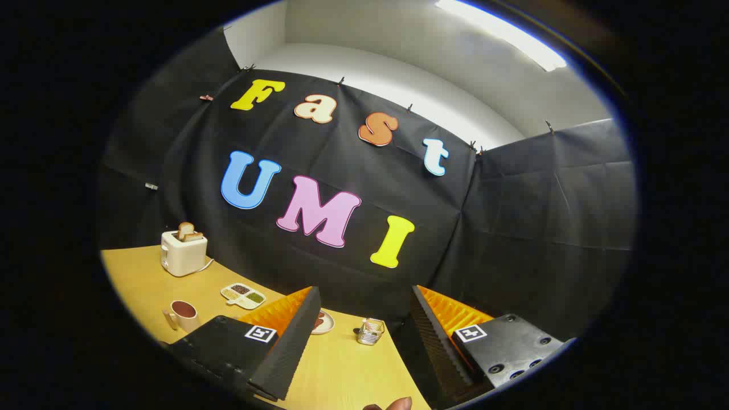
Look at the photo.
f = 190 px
Find the distance between the point at (516,288) and the point at (431,159). (in mm)
=> Approx. 916 millimeters.
Please determine whether the point at (314,195) is closer to the camera than the point at (460,106). Yes or no?
=> Yes.
Quick check: how far is the point at (364,78) from the point at (460,106), in mm?
=> Approx. 872 millimeters.
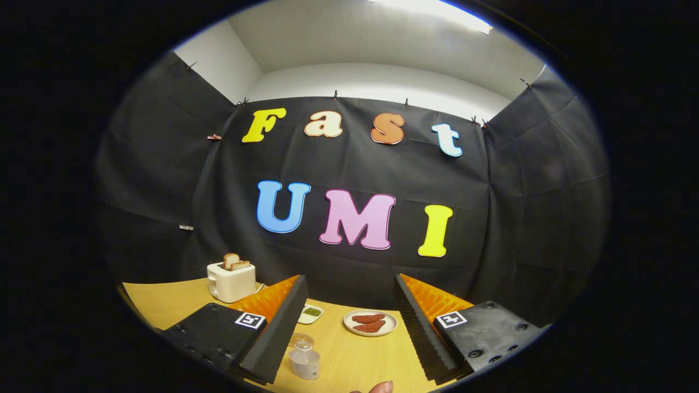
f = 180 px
Find the distance between the point at (324,183) and the point at (386,120). (in mm)
=> Approx. 589 millimeters.
Please determine whether the point at (324,183) is closer to the camera than the point at (230,272). Yes or no?
=> No.
Quick check: how far is the point at (379,130) from the point at (406,220), in mm?
=> Approx. 609 millimeters.
